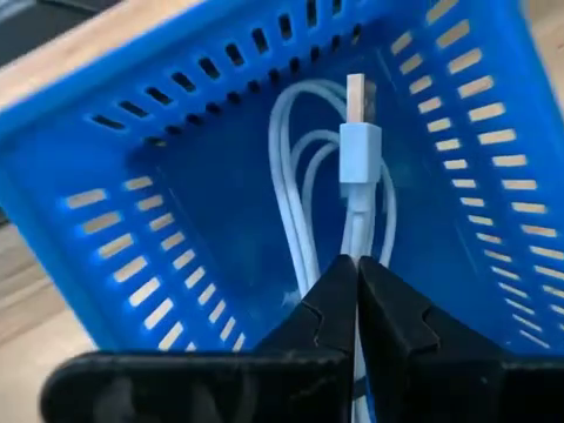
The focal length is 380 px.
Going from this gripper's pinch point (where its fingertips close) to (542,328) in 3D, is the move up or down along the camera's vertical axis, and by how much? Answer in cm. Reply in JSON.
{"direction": "down", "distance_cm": 2.0}

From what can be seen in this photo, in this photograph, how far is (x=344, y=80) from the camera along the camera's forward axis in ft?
0.423

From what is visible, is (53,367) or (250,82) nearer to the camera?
(250,82)

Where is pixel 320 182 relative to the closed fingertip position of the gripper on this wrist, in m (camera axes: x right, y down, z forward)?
(-0.007, -0.030, 0.030)

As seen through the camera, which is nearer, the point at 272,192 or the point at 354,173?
the point at 354,173

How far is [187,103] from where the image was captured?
111 mm

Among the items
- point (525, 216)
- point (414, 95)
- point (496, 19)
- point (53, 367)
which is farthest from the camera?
point (53, 367)

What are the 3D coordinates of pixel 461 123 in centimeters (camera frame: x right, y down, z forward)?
(5.4, -2.7, 11.0)

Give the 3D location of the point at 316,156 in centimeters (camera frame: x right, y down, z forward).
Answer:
(1.2, -1.9, 13.3)

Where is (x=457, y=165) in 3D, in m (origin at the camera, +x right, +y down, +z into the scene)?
(0.060, -0.016, 0.124)

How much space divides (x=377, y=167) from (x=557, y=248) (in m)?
0.054

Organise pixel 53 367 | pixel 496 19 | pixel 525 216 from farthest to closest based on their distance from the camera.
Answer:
pixel 53 367 > pixel 525 216 > pixel 496 19

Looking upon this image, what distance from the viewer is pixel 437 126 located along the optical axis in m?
0.124

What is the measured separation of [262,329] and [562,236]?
103mm

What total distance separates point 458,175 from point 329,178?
4.5cm

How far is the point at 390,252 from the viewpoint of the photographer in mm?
134

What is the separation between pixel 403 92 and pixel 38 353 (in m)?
0.170

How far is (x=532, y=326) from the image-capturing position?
125 mm

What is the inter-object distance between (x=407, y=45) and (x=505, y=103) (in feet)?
0.132

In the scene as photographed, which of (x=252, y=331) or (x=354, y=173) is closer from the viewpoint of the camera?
(x=354, y=173)

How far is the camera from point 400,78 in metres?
0.125

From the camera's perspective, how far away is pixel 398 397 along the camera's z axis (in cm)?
6.4

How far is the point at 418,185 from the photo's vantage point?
0.134 meters

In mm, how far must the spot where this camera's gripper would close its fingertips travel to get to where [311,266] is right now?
18

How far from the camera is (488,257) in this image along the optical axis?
0.431 ft

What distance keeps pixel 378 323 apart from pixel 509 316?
0.093 m

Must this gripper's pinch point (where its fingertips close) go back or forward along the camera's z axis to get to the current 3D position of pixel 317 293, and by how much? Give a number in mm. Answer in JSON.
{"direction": "back", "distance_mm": 28}
